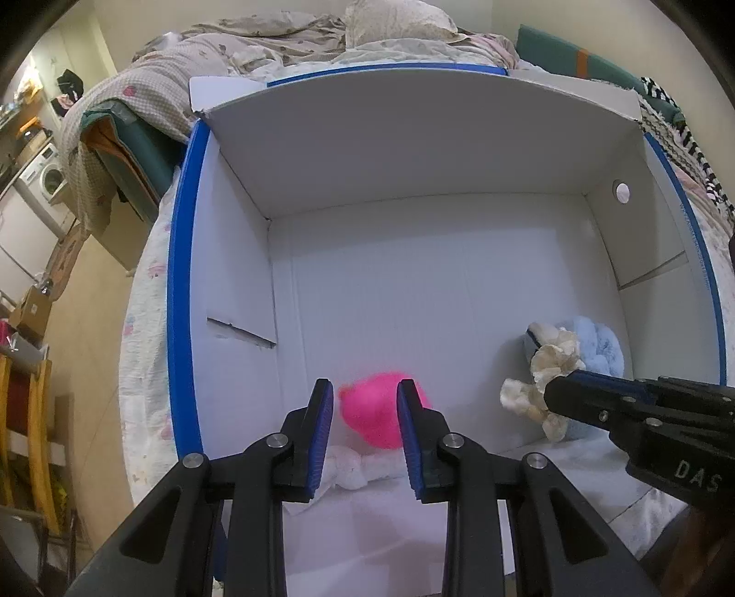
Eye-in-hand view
[INFO] pixel (387, 90) vs pixel (517, 391) farther: Pixel (517, 391).
[INFO] farther from viewpoint pixel (130, 268) vs pixel (488, 459): Pixel (130, 268).
[INFO] estimated 3D distance, pixel (551, 416) to pixel (130, 268): 1133mm.
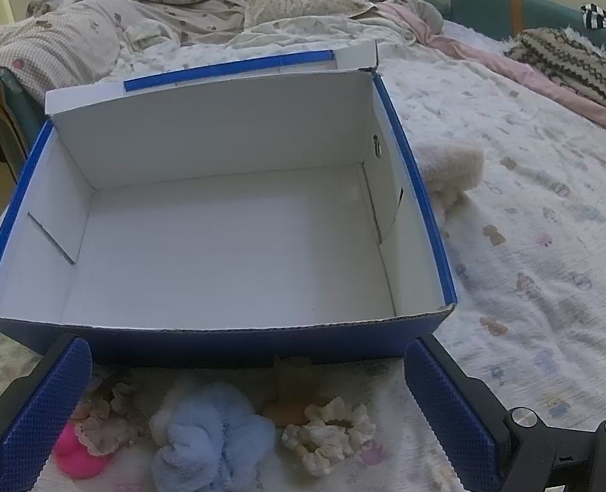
[INFO] pixel (172, 127) vs pixel (178, 438) farther: Pixel (172, 127).
[INFO] farther from viewpoint pixel (322, 429) vs pixel (273, 108): Pixel (273, 108).
[INFO] estimated 3D distance, pixel (91, 295) to pixel (178, 438): 202mm.
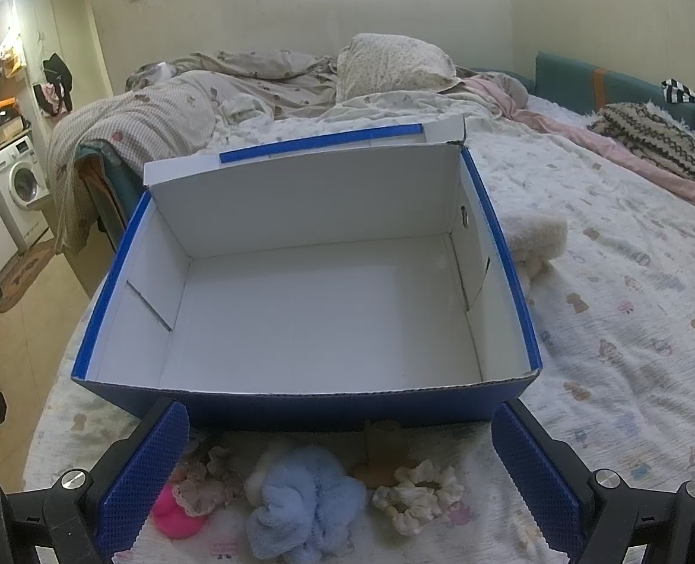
[INFO] pixel (139, 259) vs pixel (450, 53) farther: Pixel (450, 53).
[INFO] farther from viewpoint pixel (299, 179) vs pixel (50, 123): Pixel (50, 123).
[INFO] estimated 3D distance, pixel (299, 179) to pixel (222, 64): 1415mm.
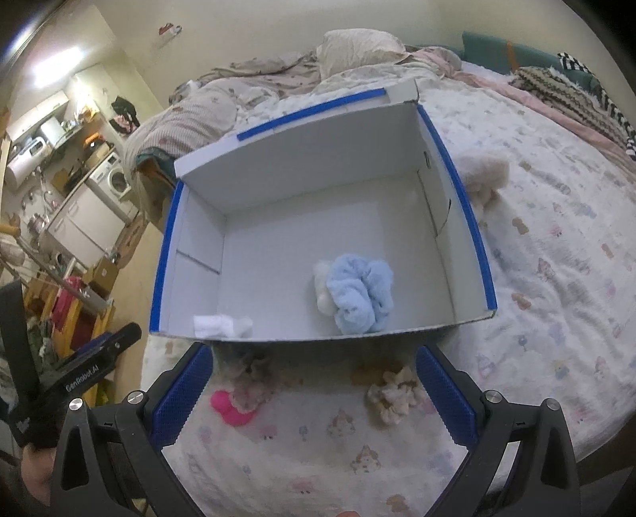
[INFO] pixel (373, 113) vs pixel (382, 438) farther: Pixel (373, 113).
[INFO] farther from viewpoint pixel (385, 445) vs pixel (198, 370): Pixel (385, 445).
[INFO] estimated 3D distance, pixel (373, 113) to pixel (382, 438): 339mm.
